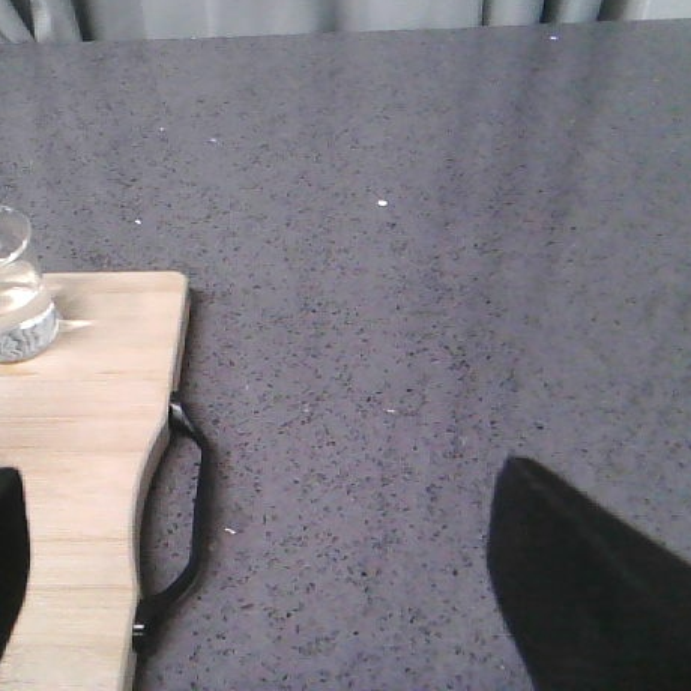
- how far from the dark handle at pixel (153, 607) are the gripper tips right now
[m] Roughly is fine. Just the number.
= 0.18
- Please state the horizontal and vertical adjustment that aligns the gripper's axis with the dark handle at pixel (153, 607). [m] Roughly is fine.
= 0.04 left; 0.12 down
